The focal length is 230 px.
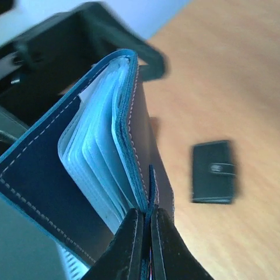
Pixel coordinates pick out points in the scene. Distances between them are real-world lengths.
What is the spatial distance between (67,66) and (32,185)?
126 millimetres

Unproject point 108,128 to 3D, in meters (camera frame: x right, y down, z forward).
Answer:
(-0.011, -0.004, 0.082)

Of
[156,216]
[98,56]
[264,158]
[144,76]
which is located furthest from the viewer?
[264,158]

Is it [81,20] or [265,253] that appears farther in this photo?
[265,253]

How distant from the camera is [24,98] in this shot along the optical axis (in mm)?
172

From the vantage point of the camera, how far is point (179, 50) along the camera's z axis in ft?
1.875

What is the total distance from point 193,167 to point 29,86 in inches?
12.60

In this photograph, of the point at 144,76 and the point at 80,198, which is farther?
the point at 144,76

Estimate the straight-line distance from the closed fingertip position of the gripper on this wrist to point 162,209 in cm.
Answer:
1.3

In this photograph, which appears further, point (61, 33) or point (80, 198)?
point (61, 33)

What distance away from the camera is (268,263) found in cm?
32.5

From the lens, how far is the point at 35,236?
570 millimetres

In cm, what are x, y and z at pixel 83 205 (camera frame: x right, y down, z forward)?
(-2.6, 3.0, 10.6)

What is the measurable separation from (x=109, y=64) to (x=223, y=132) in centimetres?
37.0

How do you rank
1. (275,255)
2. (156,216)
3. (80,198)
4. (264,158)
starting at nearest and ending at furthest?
(156,216), (80,198), (275,255), (264,158)

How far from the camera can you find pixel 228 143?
40.2 cm

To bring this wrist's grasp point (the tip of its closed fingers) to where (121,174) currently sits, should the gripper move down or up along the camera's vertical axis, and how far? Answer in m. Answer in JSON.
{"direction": "up", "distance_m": 0.020}

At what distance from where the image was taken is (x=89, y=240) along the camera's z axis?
109 millimetres

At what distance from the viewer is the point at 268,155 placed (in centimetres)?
37.9

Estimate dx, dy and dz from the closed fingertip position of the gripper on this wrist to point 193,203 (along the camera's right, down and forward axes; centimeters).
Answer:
(9.3, 8.1, 31.6)

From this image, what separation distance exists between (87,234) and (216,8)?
631mm

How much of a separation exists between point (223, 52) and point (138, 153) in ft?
1.642

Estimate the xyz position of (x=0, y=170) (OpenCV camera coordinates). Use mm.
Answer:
(-45, 10, 75)

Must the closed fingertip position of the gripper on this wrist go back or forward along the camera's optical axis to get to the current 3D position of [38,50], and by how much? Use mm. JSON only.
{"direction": "forward", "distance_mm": 59}

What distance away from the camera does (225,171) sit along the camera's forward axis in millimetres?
382

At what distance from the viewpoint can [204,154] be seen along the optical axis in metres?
0.416
